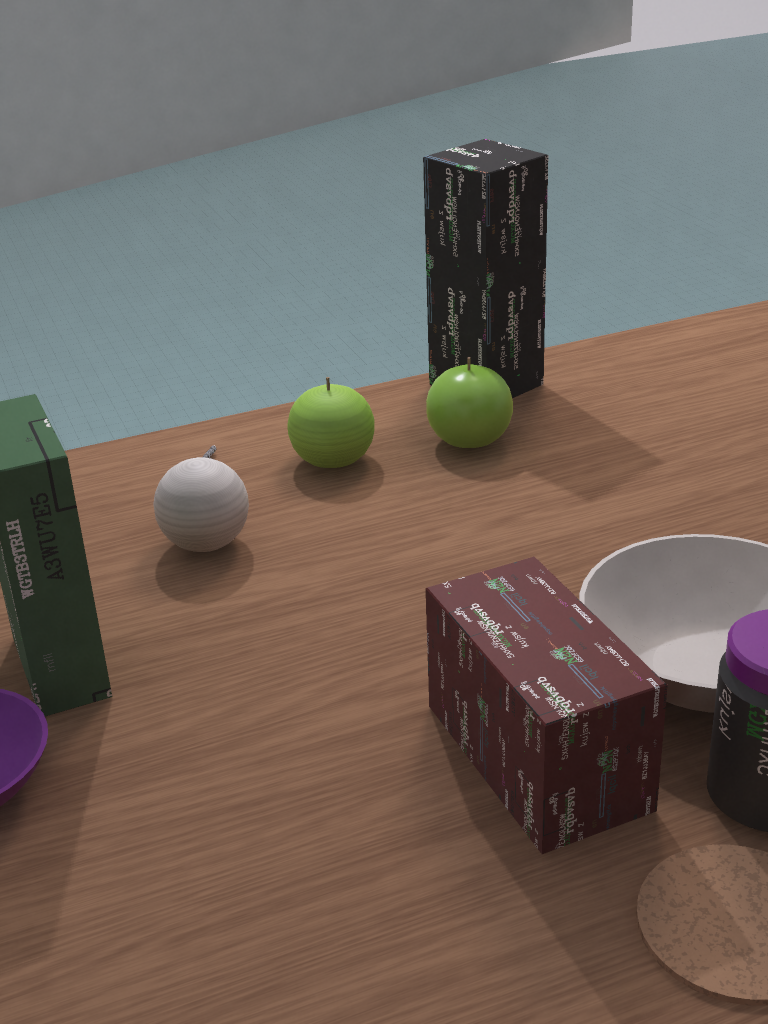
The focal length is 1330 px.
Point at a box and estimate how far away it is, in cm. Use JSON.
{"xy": [487, 260], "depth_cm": 102.3}
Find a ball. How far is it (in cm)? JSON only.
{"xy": [201, 504], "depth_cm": 88.0}
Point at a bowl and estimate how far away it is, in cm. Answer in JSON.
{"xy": [680, 605], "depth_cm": 82.0}
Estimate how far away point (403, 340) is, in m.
3.230
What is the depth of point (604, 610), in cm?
79.3
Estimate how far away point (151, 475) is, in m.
1.018
